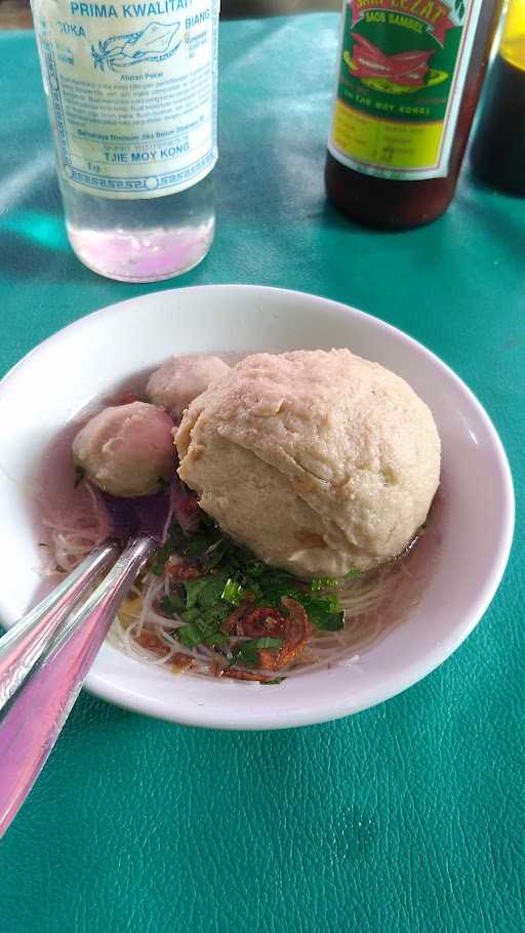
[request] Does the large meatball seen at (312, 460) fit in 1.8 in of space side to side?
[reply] No.
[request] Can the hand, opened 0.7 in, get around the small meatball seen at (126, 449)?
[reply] No.
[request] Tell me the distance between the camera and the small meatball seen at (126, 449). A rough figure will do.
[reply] 14 in.
